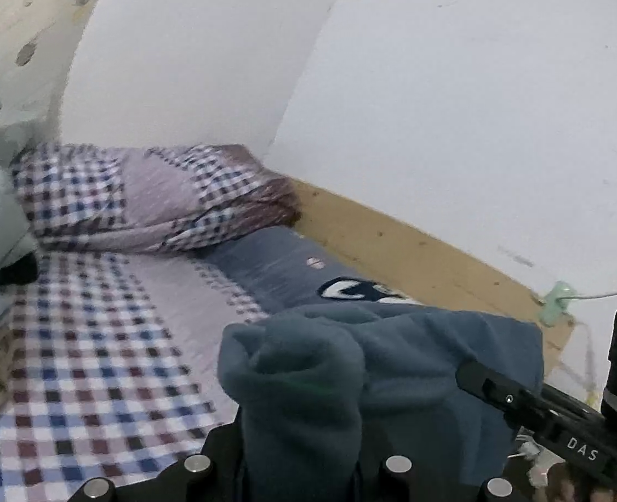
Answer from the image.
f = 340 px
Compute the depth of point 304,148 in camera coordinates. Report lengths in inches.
59.6 in
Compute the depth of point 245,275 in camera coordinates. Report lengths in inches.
42.1 in
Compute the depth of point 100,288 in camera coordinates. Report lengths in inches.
25.4 in
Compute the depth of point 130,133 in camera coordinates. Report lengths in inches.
46.4 in
